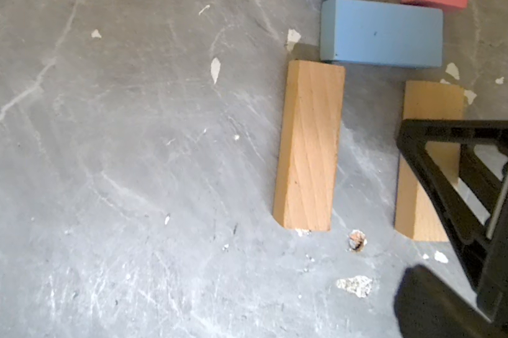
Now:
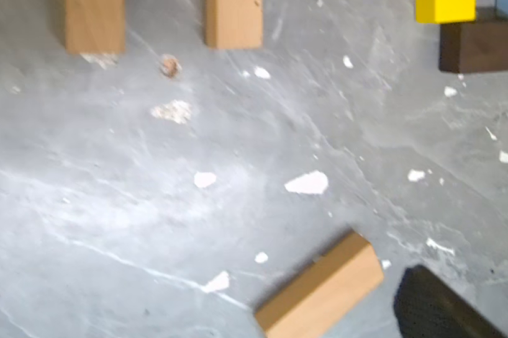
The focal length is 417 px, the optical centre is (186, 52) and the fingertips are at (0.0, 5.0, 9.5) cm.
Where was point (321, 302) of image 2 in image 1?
out of view
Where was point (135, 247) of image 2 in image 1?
out of view
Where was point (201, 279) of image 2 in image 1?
out of view
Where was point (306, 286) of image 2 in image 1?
out of view
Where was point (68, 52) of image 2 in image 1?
[279, 222]
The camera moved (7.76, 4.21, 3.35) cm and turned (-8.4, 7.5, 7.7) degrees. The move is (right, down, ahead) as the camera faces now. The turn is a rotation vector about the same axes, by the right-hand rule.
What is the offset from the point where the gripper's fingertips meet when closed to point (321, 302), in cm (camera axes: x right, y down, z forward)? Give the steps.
Match in image 1: out of view, so can't triangulate
Depth ≈ 22.5 cm
Right of the camera ≈ 7.3 cm
Down from the camera ≈ 12.7 cm
From the fingertips = (right, down, depth) - fingertips = (7.3, 12.7, 22.5) - (0.0, 5.0, 9.5) = (7.3, 7.7, 13.0) cm
Between the fingers? no
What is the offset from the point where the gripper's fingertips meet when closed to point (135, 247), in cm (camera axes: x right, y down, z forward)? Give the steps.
Match in image 1: out of view, so can't triangulate
Depth ≈ 20.7 cm
Right of the camera ≈ -2.5 cm
Down from the camera ≈ 9.1 cm
From the fingertips = (right, down, depth) - fingertips = (-2.5, 9.1, 20.7) - (0.0, 5.0, 9.5) = (-2.5, 4.1, 11.2) cm
Between the fingers? no
